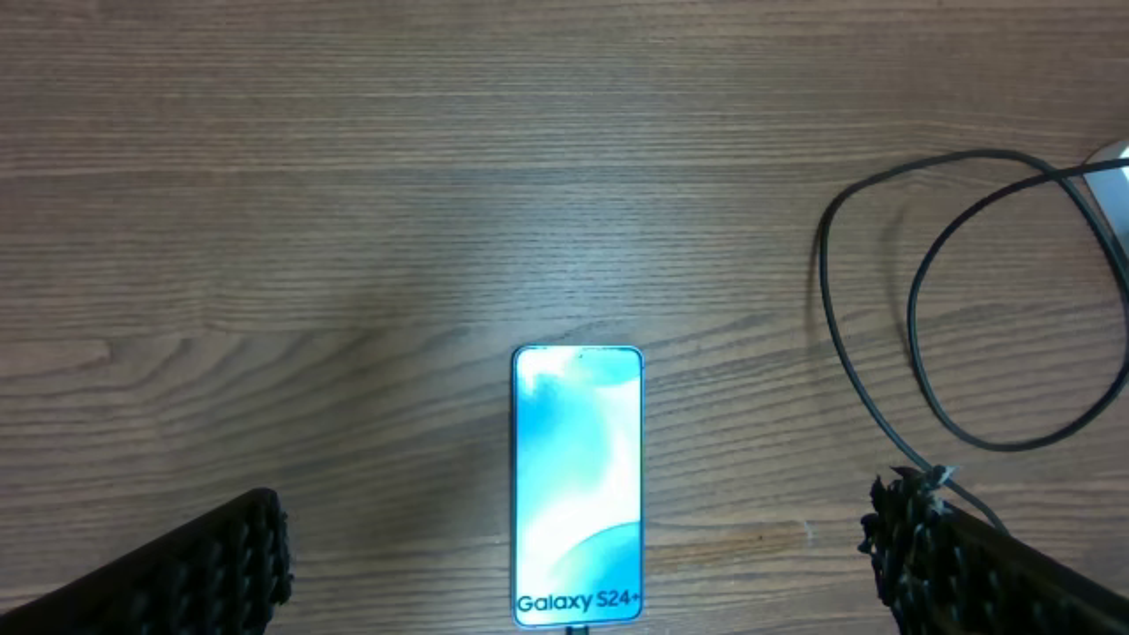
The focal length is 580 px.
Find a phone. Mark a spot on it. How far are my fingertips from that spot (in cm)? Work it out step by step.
Where the fingertips would meet: at (560, 522), depth: about 9.5 cm
Phone: at (577, 381), depth: about 32.9 cm
Forward = object depth - fingertip depth = 32.9 - 9.5 = 23.4 cm
Right of the fingertips: about 0.7 cm
Down from the fingertips: about 0.2 cm
Distance = sqrt(forward^2 + right^2 + down^2) = sqrt(23.4^2 + 0.7^2 + 0.2^2) = 23.4 cm
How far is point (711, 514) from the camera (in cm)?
34.8
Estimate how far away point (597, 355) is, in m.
0.33
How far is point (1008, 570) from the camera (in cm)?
7.1
